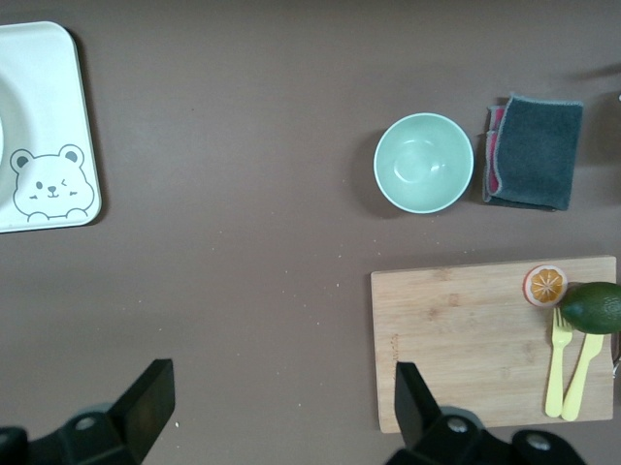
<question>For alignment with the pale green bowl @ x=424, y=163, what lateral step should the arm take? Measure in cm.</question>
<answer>right by 16.0</answer>
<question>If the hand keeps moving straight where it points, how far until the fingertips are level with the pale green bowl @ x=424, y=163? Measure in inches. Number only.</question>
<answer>13.5</answer>
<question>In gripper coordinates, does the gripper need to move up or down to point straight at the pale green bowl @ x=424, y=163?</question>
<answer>up</answer>
